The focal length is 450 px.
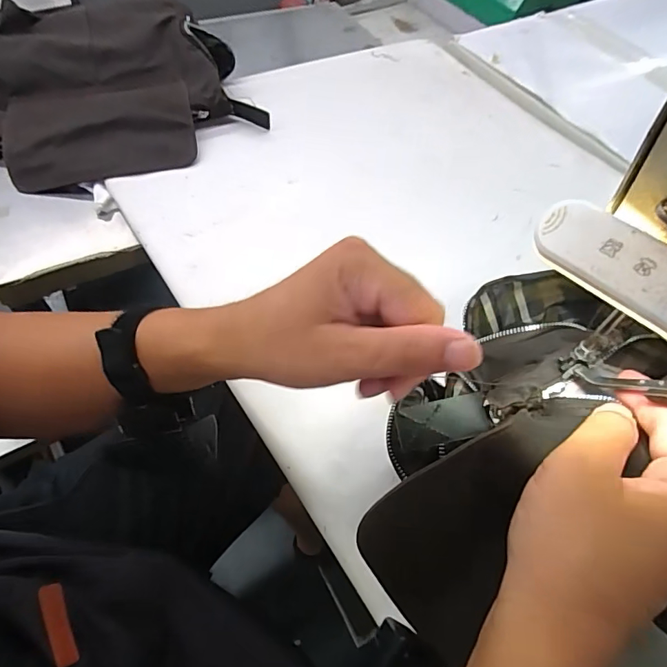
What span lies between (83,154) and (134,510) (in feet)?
1.39

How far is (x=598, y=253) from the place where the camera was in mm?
171

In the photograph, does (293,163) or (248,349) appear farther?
(293,163)

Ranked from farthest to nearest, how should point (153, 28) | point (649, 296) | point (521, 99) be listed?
point (521, 99) > point (153, 28) > point (649, 296)

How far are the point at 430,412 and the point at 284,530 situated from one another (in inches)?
33.23

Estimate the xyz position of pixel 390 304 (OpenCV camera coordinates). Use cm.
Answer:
(2.6, -1.1, 21.2)

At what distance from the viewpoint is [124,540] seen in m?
0.43

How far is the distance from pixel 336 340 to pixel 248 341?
4.8cm

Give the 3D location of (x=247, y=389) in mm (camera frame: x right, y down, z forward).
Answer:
(-77, 54, 399)

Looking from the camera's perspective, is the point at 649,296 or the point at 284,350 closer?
the point at 649,296

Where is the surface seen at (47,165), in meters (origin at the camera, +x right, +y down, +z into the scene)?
(-0.344, -0.194, 0.567)

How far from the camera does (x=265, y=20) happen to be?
89.7cm

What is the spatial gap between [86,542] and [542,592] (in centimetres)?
42.6

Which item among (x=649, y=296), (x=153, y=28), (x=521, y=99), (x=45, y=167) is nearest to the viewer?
(x=649, y=296)

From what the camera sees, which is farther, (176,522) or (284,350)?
(176,522)

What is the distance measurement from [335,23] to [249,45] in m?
0.17

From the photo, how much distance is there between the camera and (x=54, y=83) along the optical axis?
2.001 ft

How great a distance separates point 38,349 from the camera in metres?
0.29

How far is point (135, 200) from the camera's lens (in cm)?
55.0

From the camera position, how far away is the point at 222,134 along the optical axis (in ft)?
2.04

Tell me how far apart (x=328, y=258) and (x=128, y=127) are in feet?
1.60

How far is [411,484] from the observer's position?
21.3cm

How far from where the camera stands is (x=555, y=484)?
0.19 m
